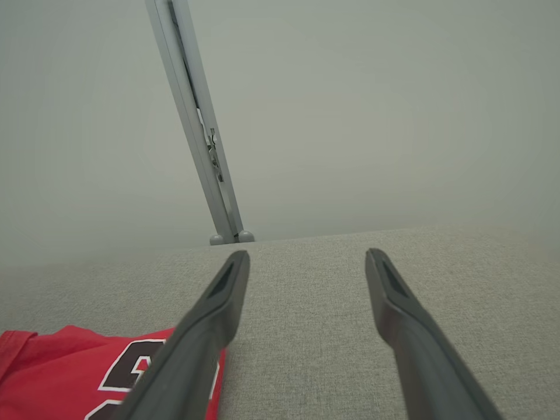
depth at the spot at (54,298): 38.9 centimetres
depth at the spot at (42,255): 88.1 centimetres
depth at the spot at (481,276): 30.3 centimetres
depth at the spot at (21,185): 78.3 centimetres
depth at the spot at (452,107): 57.5 centimetres
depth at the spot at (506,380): 19.2 centimetres
